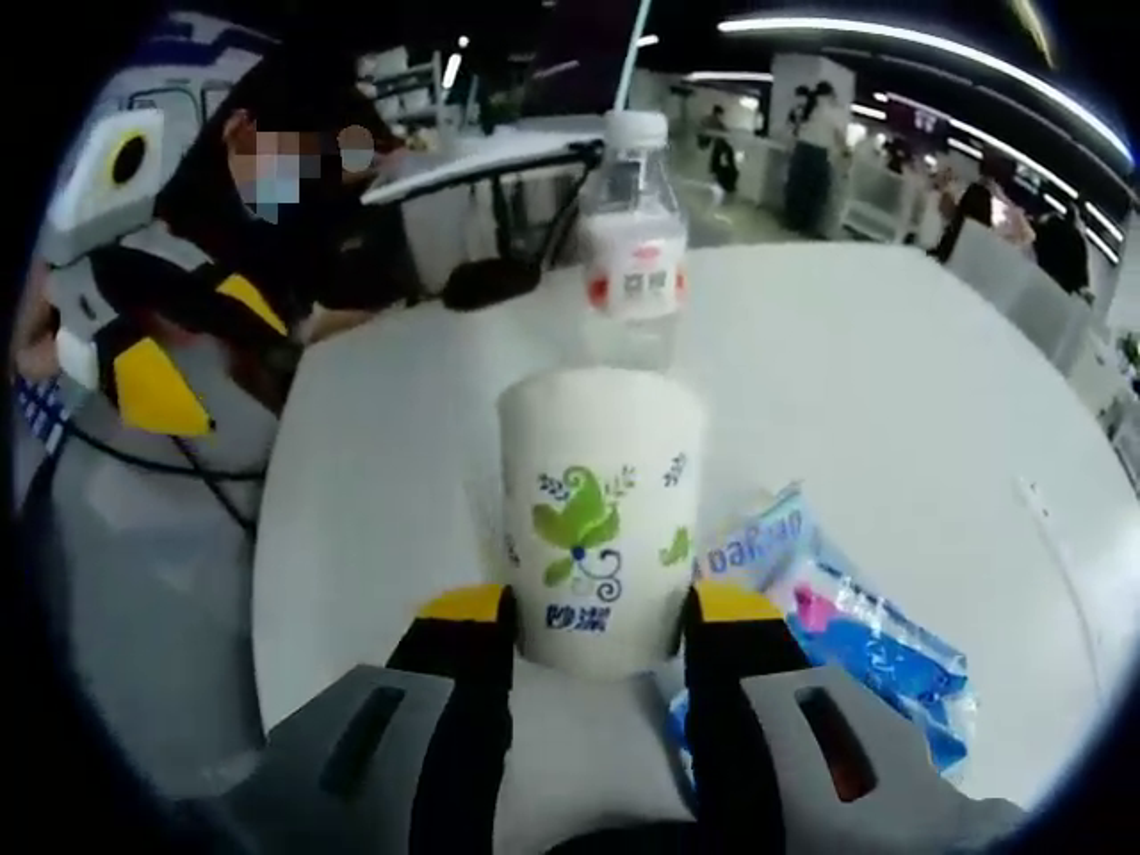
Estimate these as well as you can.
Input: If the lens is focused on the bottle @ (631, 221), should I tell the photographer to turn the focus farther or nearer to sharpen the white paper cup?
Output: Nearer
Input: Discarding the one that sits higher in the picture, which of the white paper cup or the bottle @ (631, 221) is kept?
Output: The white paper cup
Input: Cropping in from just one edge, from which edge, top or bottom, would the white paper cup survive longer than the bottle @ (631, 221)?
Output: Top
